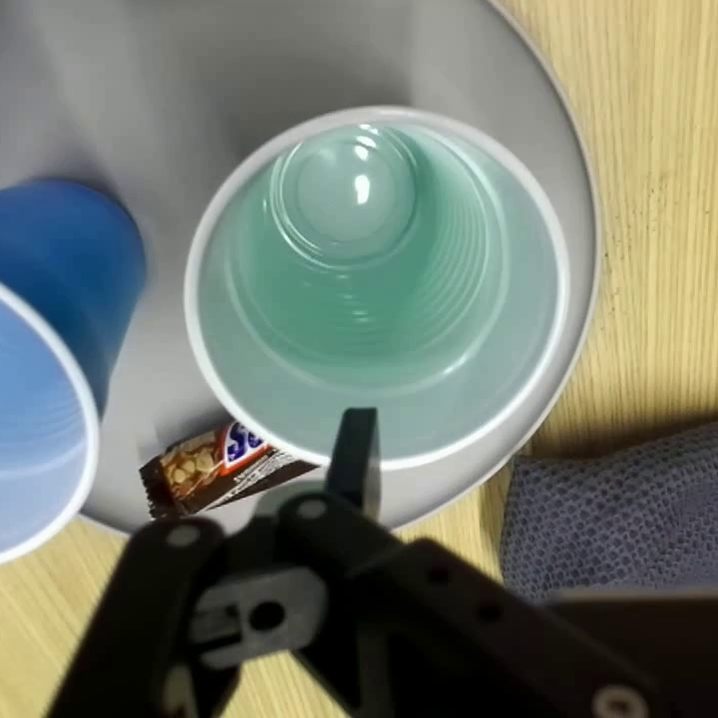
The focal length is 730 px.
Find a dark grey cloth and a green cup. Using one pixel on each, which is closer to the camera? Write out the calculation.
Dark grey cloth: at (655, 517), depth: about 31.5 cm
Green cup: at (376, 282), depth: about 28.0 cm
Depths: 28.0 < 31.5
Closer: green cup
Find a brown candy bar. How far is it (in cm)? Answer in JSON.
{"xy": [216, 467], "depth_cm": 29.2}
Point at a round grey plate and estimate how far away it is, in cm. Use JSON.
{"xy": [110, 93], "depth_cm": 25.1}
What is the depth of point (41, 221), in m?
0.206
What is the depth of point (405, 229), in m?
0.288
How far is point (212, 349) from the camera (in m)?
0.173
